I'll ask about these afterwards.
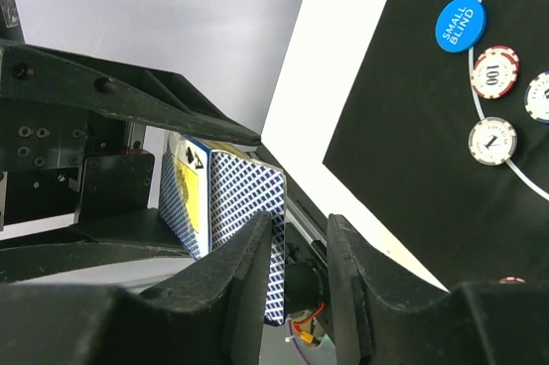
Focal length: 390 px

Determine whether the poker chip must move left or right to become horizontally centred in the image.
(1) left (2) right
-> 1
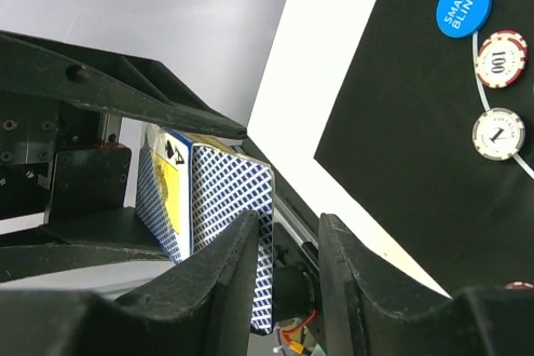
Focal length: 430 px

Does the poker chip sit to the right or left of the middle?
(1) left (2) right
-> 2
